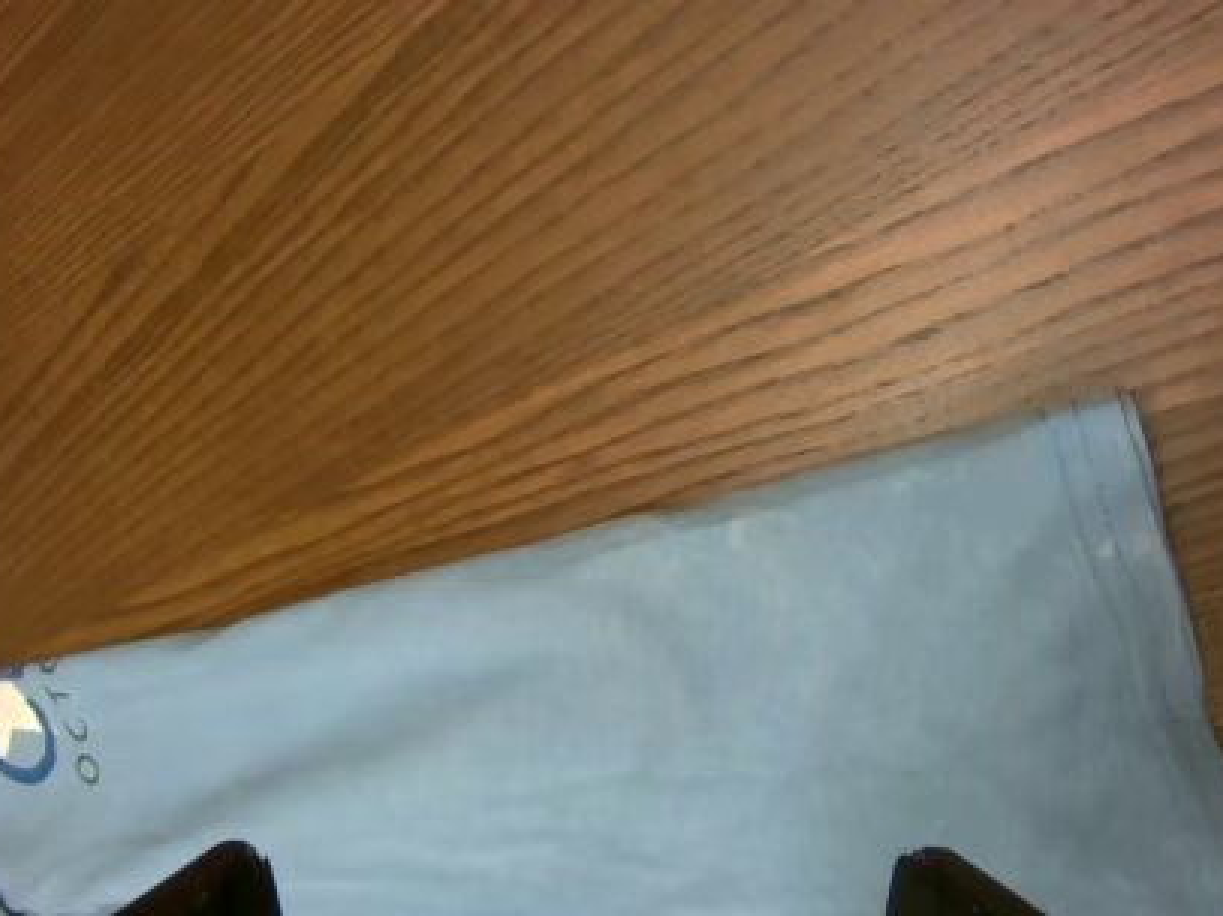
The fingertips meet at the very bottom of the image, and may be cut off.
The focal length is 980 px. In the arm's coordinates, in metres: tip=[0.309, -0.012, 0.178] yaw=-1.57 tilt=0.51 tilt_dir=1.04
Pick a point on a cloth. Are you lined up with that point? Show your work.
Cloth: at (582, 754)
Going straight down, the gripper lands at: (886, 565)
Error right in the picture ≈ -0.090 m
Error up in the picture ≈ -0.071 m
Picture right, in the arm's axes = (cos(yaw), sin(yaw)) = (cos(-1.57), sin(-1.57)) = (0.001, -1.000)
Picture up, in the arm's axes = (-sin(yaw), cos(yaw)) = (1.000, 0.001)
Move = error right × picture right + error up × picture up = -0.090 × (0.001, -1.000) + (-0.071) × (1.000, 0.001) = (-0.071, 0.090) m
New position = tip + move = (0.309, -0.012) + (-0.071, 0.090) = (0.238, 0.078) m
Length of the move = √((-0.071)² + 0.090²) = 0.115 m
Lined up (within 0.02 m)? 0.115 ≥ 0.02, so no
